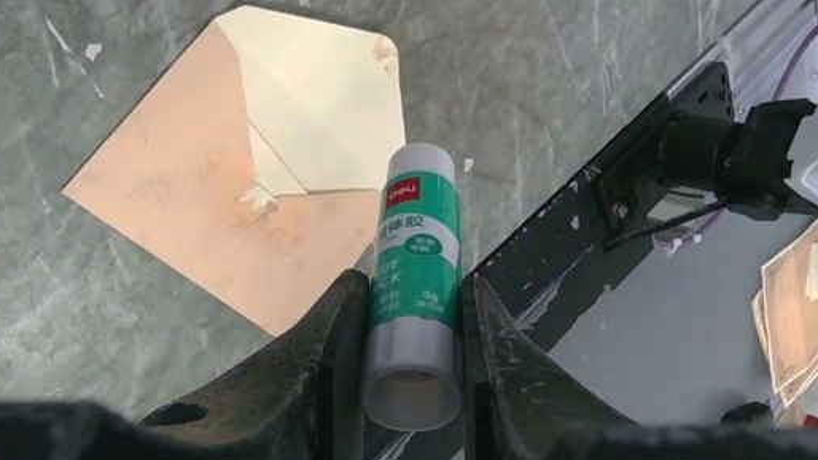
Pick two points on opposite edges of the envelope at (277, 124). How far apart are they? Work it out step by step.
True span ≈ 16.1 cm
Edge pixels: (179, 271), (343, 28)
Apparent span = √((343 - 179)² + (271 - 28)²) = 293 px
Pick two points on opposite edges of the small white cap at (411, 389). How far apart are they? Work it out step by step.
True span ≈ 2.2 cm
Edge pixels: (411, 317), (411, 430)
Apparent span = 430 - 317 = 113 px
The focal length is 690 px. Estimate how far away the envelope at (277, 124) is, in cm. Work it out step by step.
Depth = focal length × true span / apparent span = 690 × 16.1 / 293 = 37.9 cm
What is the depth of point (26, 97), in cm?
30.5
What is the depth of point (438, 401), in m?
0.125
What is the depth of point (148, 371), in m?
0.367
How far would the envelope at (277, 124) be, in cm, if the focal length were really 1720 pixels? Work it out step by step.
Depth = focal length × true span / apparent span = 1720 × 16.1 / 293 = 94.5 cm
